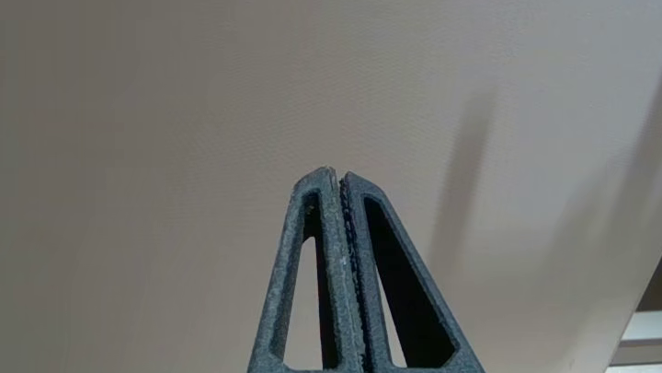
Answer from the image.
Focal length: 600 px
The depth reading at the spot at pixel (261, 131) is 18.9 in.
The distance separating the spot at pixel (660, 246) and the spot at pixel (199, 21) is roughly 19.8 in.
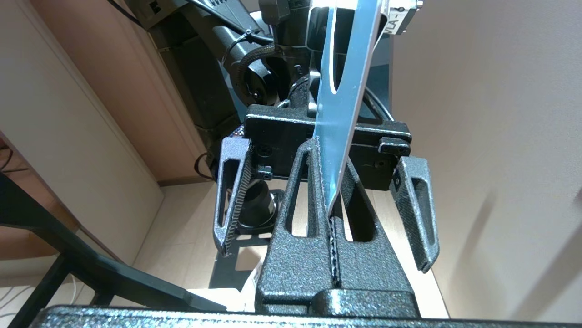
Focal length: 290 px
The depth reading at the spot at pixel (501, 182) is 19.1 in.
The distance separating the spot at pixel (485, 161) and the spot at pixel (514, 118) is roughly 4.9 in.
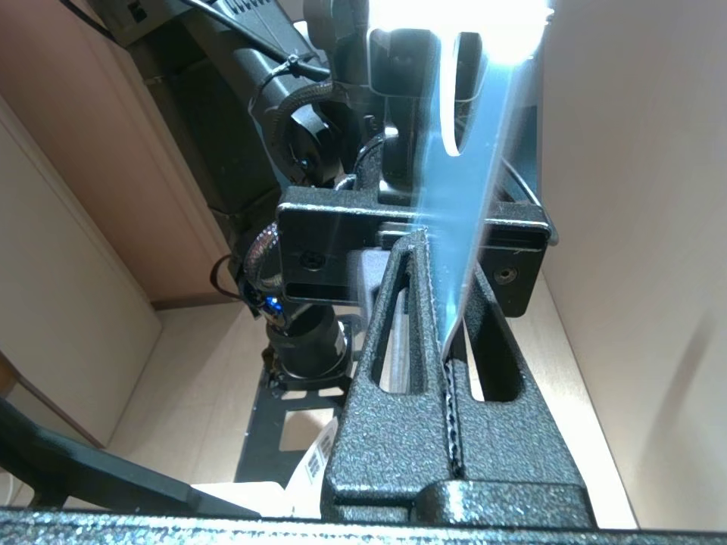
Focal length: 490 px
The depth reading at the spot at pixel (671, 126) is 19.7 in.
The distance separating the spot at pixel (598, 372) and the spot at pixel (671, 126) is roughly 22.8 in.
